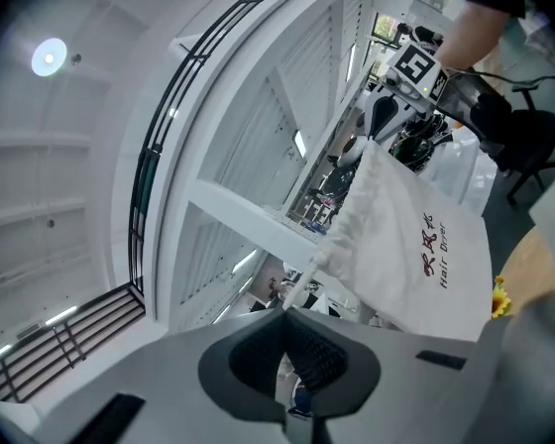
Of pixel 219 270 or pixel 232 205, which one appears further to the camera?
pixel 219 270

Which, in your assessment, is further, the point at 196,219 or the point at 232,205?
the point at 196,219

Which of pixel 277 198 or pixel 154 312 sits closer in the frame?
pixel 154 312

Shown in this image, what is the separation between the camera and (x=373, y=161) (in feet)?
0.725

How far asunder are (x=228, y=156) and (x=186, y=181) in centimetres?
75.1

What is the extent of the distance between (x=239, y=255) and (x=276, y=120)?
3.335m

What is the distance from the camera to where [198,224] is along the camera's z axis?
157.4 cm

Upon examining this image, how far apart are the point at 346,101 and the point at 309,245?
45.04 inches

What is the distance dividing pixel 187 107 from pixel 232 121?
41.2cm

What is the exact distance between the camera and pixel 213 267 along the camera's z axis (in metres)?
3.060

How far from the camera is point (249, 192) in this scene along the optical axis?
279.1 cm

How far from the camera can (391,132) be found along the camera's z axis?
8.80 inches

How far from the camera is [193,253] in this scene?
215.9 cm

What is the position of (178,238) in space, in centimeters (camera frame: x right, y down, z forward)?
(-98.7, 15.0, 134.9)

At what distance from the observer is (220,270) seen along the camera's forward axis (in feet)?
11.479

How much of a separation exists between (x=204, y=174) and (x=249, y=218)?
0.612m

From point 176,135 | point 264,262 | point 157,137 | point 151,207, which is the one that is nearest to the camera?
point 176,135

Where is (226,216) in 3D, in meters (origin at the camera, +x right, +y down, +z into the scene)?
(-0.409, -0.047, 1.175)

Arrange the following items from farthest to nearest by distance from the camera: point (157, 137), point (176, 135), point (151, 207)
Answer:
point (157, 137) > point (151, 207) > point (176, 135)

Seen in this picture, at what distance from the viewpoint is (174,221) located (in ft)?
4.356

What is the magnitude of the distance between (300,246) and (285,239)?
12.0cm

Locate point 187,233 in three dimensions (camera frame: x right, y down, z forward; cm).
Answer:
(-94.5, 10.8, 145.2)

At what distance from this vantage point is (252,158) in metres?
2.265
